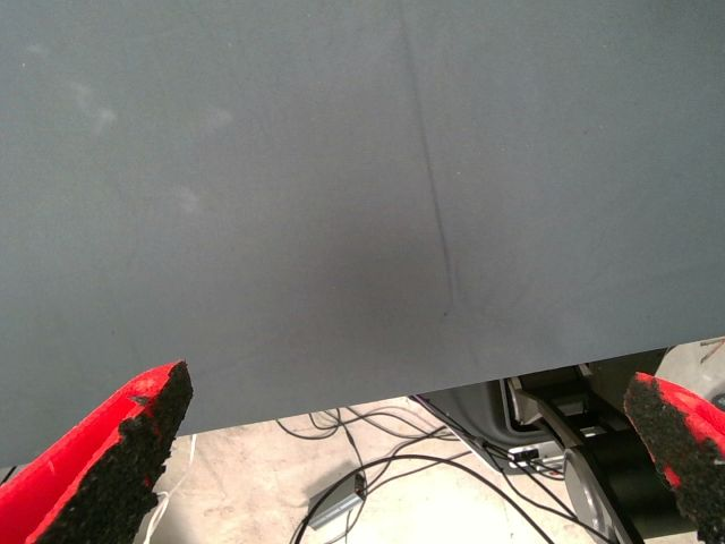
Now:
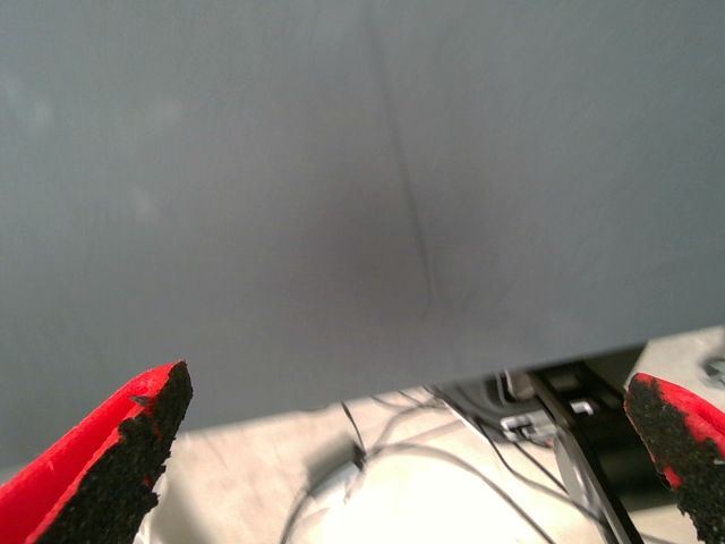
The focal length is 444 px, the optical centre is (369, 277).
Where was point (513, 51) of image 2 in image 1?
[531, 74]
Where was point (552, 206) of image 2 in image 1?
[565, 216]
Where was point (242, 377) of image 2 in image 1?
[269, 374]
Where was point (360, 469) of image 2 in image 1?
[363, 501]
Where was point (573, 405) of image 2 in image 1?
[582, 430]
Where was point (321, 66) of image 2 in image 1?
[359, 83]
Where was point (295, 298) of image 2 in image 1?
[323, 297]
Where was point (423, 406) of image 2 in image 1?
[428, 437]
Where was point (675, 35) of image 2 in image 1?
[676, 64]
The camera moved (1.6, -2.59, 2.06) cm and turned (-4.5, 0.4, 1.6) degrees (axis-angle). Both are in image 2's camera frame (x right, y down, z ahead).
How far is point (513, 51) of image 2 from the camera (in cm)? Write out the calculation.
In image 1: (531, 74)
Lens distortion: small
With the camera's turn undone = (531, 74) rotated by (4.5, -0.4, -1.6) degrees = (528, 26)
Shift in y = 26 − 51 = -25 px
Pixels from centre = 26 − 277 = -251 px
Depth = (focal length × move down − pixels from centre × move ahead) ÷ shift = (444 × (-2.59) − (-251) × 2.06) ÷ (-25) = (-1149.96 − (-517.06)) ÷ (-25) = -632.9 ÷ (-25) = 25.3 cm
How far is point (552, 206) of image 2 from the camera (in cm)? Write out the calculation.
In image 1: (565, 216)
Lens distortion: small
With the camera's turn undone = (565, 216) rotated by (4.5, -0.4, -1.6) degrees = (562, 175)
Shift in y = 175 − 206 = -31 px
Pixels from centre = 175 − 277 = -102 px
Depth = (focal length × move down − pixels from centre × move ahead) ÷ shift = (444 × (-2.59) − (-102) × 2.06) ÷ (-31) = (-1149.96 − (-210.12)) ÷ (-31) = -939.84 ÷ (-31) = 30.3 cm
